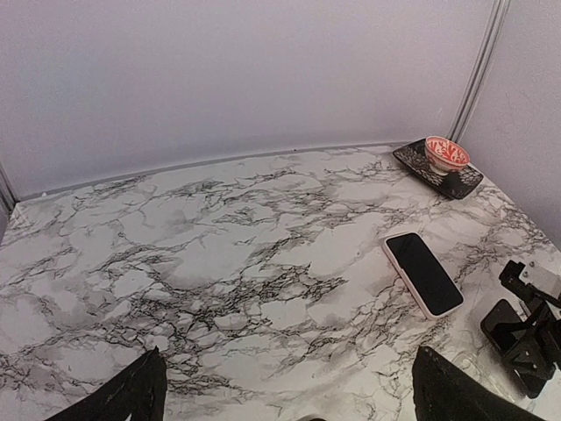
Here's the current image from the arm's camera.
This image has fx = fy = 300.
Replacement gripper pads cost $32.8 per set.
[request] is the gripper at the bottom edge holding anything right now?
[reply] No, there's nothing between its fingers.
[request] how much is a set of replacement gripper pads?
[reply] A set costs $32.8.
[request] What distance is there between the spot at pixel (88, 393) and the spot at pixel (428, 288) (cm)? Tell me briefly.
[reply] ~45.4 cm
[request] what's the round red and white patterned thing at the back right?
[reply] A small bowl
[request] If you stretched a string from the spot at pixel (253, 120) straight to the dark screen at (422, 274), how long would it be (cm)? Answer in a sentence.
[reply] It's about 42.3 cm.
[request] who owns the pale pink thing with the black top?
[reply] Can't tell from the photo
